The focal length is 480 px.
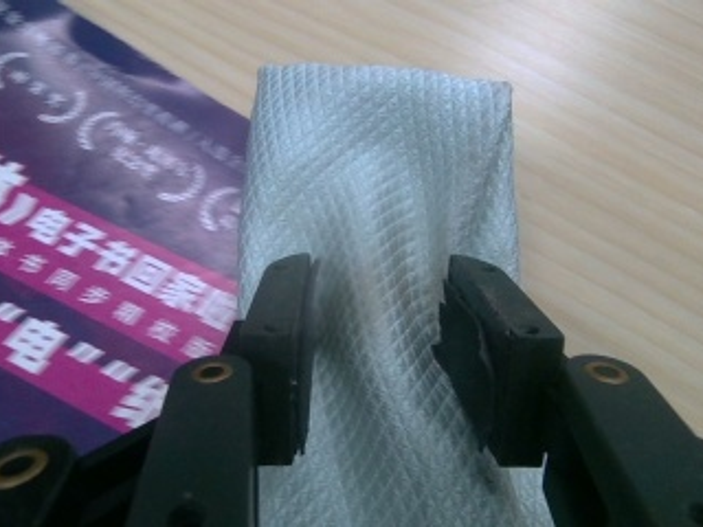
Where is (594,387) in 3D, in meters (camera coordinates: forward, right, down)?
(0.065, 0.032, 0.017)

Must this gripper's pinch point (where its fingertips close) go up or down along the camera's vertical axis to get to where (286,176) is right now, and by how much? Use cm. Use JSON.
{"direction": "up", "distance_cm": 2.7}

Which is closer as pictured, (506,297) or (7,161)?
(506,297)

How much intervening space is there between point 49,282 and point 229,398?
0.266 ft

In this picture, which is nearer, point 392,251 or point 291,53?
point 392,251

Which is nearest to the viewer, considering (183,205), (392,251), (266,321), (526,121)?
(266,321)

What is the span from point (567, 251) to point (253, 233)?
9.1 cm

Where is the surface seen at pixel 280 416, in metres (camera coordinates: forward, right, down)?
(0.070, -0.011, 0.022)

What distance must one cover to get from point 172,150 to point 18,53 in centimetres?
6.0

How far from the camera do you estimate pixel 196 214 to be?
12.6 cm

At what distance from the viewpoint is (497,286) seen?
85mm

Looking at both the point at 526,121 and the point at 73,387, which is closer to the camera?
the point at 73,387

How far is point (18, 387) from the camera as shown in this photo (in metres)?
0.104

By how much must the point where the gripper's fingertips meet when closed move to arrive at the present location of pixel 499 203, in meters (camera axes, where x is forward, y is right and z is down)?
(0.002, 0.030, -0.021)

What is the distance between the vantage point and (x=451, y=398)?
0.307 feet

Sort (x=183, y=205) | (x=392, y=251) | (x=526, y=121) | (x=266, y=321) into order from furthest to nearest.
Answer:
(x=526, y=121), (x=183, y=205), (x=392, y=251), (x=266, y=321)

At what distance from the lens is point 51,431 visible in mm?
100

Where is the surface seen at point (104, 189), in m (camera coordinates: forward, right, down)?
(0.126, -0.067, -0.020)

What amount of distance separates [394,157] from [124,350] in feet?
0.257

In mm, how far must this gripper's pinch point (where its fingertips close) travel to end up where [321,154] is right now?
35

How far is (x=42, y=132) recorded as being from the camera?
0.429ft

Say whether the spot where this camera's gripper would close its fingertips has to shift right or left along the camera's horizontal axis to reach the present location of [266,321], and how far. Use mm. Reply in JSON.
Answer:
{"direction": "left", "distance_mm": 18}

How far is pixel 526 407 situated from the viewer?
0.237 ft

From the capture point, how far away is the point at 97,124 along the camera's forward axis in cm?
13.4

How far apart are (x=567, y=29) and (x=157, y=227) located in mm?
163

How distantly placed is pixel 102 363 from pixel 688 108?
20.0cm

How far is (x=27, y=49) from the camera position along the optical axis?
141 mm
